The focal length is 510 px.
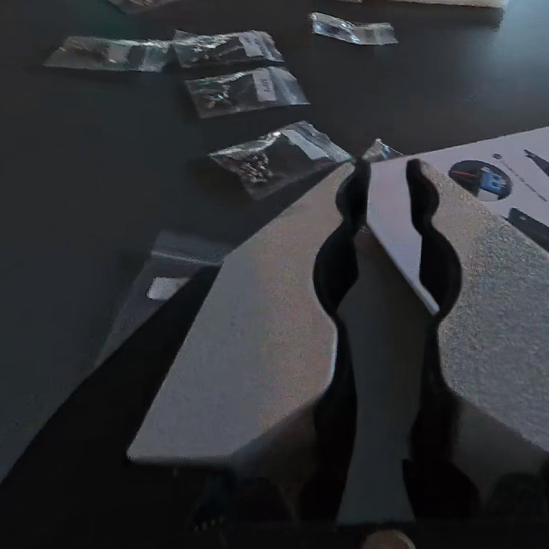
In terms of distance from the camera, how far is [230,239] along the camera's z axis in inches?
9.04

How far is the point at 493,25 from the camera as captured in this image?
37.3 cm

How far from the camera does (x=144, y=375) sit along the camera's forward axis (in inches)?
3.29

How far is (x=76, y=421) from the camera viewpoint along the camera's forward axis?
79 mm

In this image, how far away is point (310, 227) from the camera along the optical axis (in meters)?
0.10

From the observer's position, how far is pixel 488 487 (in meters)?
0.07

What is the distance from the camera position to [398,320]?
0.20 m

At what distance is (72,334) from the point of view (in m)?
0.20

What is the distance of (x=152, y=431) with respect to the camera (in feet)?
0.25
